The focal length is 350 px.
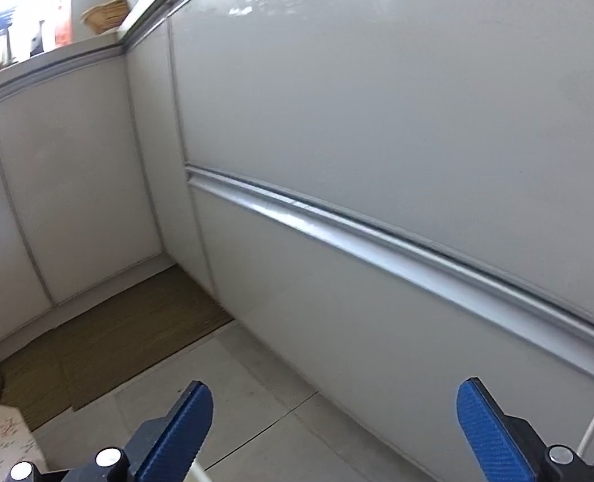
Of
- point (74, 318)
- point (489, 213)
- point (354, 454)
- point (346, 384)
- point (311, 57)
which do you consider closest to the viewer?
point (489, 213)

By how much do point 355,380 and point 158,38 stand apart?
0.684m

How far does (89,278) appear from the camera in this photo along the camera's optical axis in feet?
2.957

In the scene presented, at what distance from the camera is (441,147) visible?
0.725 ft

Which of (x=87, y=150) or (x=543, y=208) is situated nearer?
(x=543, y=208)

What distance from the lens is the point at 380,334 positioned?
343 mm

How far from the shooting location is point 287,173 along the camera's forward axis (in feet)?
1.238

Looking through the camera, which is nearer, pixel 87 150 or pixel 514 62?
pixel 514 62

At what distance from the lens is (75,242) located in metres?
0.844

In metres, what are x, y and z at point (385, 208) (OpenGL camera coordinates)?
(0.073, 0.028, -0.283)

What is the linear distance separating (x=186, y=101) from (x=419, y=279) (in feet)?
1.549

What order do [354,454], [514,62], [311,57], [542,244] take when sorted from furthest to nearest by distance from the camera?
1. [354,454]
2. [311,57]
3. [542,244]
4. [514,62]

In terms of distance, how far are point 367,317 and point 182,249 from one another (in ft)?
2.024

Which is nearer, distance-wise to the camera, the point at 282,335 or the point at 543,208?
the point at 543,208

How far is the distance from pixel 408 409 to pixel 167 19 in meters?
0.709

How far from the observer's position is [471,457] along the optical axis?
0.284 m

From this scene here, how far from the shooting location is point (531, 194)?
6.98 inches

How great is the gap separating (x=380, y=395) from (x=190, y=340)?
0.538 metres

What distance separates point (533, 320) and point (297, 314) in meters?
0.329

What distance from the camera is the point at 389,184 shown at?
271 millimetres

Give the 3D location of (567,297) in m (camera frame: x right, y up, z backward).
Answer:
(0.173, -0.030, -0.172)

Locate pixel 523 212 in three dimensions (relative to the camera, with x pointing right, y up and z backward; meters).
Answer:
(0.141, 0.023, -0.186)

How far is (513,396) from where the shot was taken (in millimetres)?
223
